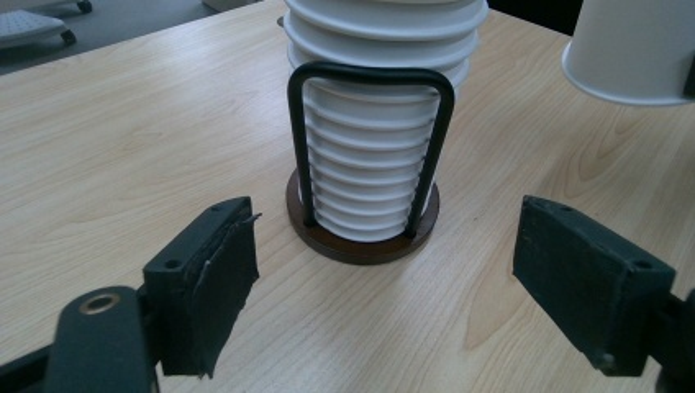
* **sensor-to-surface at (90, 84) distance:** 13.3 inches
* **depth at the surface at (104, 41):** 56.4 inches
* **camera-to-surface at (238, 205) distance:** 3.6 inches
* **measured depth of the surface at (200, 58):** 14.9 inches
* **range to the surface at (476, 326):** 7.7 inches
